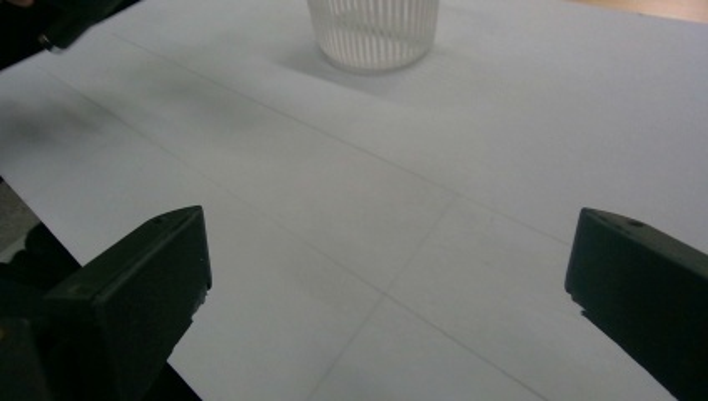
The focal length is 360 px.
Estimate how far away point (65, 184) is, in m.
0.32
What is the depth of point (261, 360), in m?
0.21
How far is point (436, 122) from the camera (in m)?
0.31
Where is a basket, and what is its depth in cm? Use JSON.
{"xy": [373, 34], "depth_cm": 32.3}
